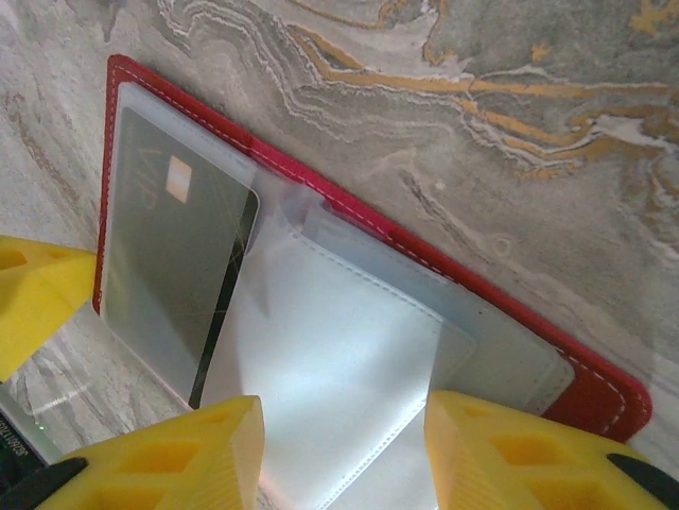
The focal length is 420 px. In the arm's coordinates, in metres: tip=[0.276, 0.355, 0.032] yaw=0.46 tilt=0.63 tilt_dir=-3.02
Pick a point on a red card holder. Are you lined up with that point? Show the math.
Red card holder: at (605, 403)
Where the gripper would land, going straight down: (360, 399)
Error right in the picture ~ 0.048 m
Error up in the picture ~ 0.012 m
Picture right, in the arm's axes = (cos(yaw), sin(yaw)) = (cos(0.46), sin(0.46)) = (0.896, 0.444)
Picture up, in the arm's axes = (-sin(yaw), cos(yaw)) = (-0.444, 0.896)
Move = error right * picture right + error up * picture up = 0.048 * (0.896, 0.444) + 0.012 * (-0.444, 0.896) = (0.038, 0.032) m
Target = tip + move = (0.276, 0.355) + (0.038, 0.032) = (0.314, 0.387) m
Length of the move = sqrt(0.038**2 + 0.032**2) = 0.050 m
Lined up (within 0.02 m)? 0.050 >= 0.02, so no
